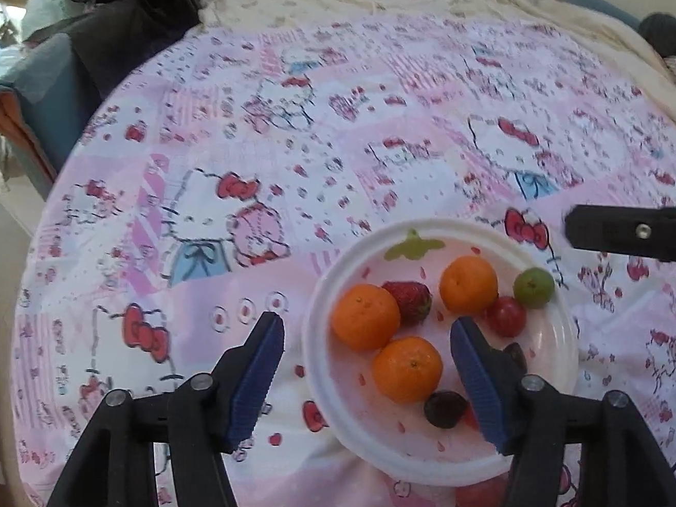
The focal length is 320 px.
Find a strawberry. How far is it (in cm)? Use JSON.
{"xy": [414, 299], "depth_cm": 21.1}
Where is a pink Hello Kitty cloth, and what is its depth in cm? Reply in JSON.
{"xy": [202, 204], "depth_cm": 26.0}
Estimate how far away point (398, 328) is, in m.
0.198
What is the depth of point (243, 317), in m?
0.205
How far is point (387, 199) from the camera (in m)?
0.273
